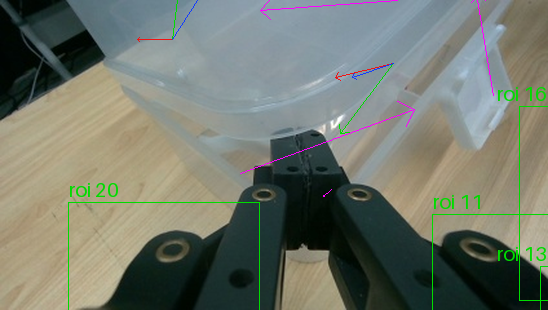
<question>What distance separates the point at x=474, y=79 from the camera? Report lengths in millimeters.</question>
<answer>I'd estimate 189 millimetres.</answer>
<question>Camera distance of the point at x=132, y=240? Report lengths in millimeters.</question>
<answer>The camera is 232 millimetres from the point at x=132, y=240.</answer>
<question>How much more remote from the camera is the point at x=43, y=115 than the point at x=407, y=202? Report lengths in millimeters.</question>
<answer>128 millimetres behind.</answer>
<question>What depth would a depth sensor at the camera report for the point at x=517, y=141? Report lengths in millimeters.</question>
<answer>242 millimetres, roughly.</answer>
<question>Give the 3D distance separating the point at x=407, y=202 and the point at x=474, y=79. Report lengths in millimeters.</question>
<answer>Just about 100 millimetres.</answer>
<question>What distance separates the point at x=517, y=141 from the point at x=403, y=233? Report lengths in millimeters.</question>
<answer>Around 258 millimetres, point to point.</answer>
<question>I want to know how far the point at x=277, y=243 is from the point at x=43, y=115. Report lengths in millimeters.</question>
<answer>417 millimetres</answer>
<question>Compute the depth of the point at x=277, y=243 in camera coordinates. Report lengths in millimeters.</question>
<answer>It's 61 millimetres away.</answer>
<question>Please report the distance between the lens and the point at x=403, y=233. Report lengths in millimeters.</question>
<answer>I'd estimate 63 millimetres.</answer>
